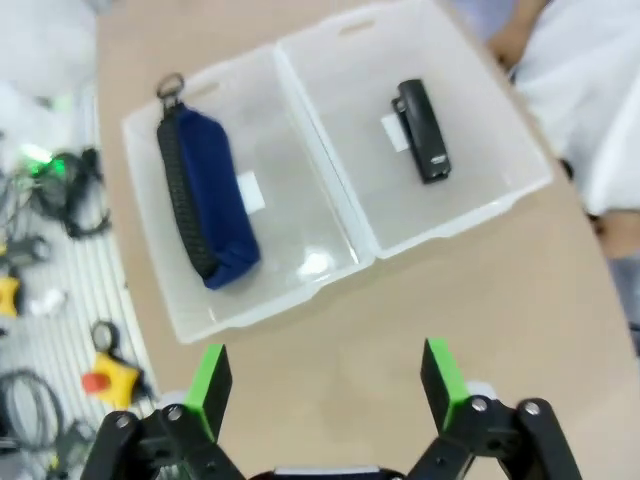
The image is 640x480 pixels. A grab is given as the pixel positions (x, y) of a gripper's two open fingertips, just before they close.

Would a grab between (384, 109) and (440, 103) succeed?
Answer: Yes

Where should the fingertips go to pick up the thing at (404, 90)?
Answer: [[401, 135], [440, 124]]

